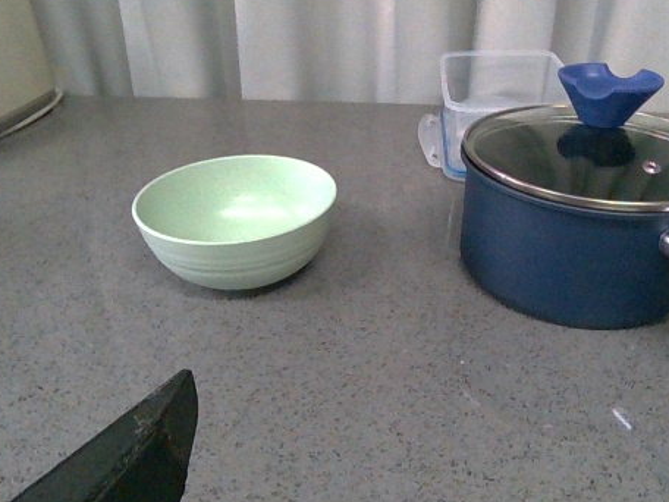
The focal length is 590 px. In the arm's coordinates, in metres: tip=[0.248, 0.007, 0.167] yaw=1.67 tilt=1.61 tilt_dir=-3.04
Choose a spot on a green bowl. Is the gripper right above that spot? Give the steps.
Green bowl: at (235, 222)
Where the gripper would land: below the image
Error right in the image ≈ -0.124 m
Error up in the image ≈ 0.333 m
Image right, in the arm's axes = (cos(yaw), sin(yaw)) = (cos(1.67), sin(1.67)) = (-0.099, 0.995)
Image up, in the arm's axes = (-sin(yaw), cos(yaw)) = (-0.995, -0.099)
Move = error right · image right + error up · image up = -0.124 · (-0.099, 0.995) + 0.333 · (-0.995, -0.099) = (-0.319, -0.156) m
Goal = tip + move = (0.248, 0.007) + (-0.319, -0.156) = (-0.071, -0.149) m
Length of the move = √((-0.319)² + (-0.156)²) = 0.355 m
Lined up (within 0.02 m)? 0.355 ≥ 0.02, so no
